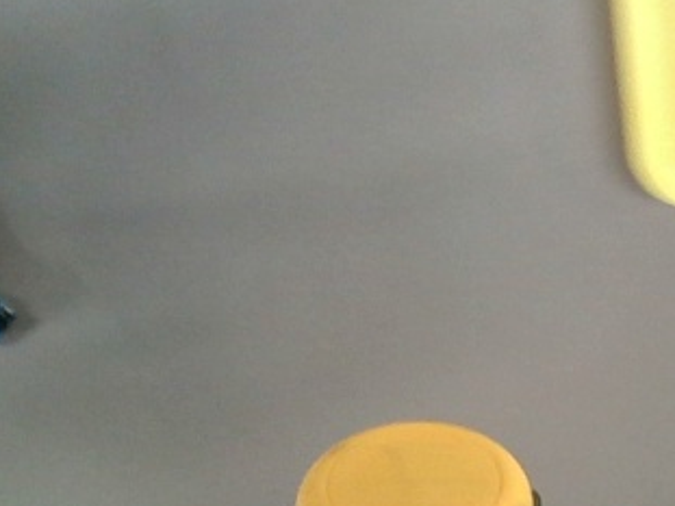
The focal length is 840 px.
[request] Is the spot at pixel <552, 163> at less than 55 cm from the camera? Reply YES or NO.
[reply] YES
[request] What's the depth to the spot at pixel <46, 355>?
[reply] 55.2 cm
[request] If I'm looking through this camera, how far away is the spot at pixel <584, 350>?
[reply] 48.7 cm
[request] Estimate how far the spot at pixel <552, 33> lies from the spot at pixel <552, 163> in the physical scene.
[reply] 7.0 cm
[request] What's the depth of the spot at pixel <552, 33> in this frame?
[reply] 40.7 cm
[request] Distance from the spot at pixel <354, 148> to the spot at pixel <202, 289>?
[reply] 13.0 cm
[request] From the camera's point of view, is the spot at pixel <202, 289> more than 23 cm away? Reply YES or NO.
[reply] YES
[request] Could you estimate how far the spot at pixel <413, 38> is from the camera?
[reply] 42.2 cm
